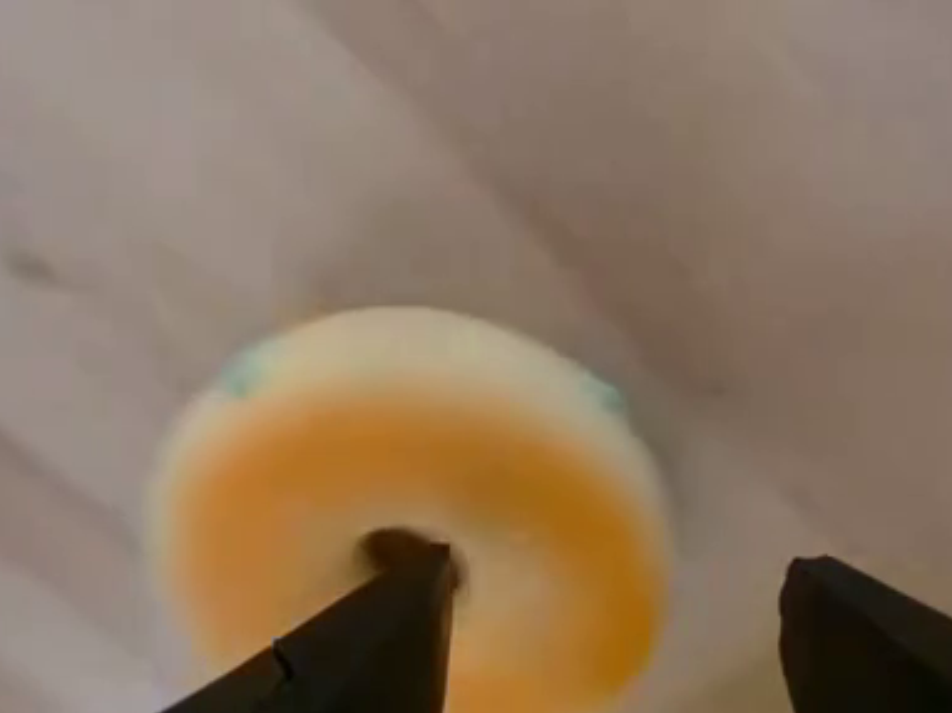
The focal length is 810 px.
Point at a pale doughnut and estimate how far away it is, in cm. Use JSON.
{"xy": [396, 418], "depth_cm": 11.3}
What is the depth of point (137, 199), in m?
0.13
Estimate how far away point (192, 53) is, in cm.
12.4
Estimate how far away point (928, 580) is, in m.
0.15
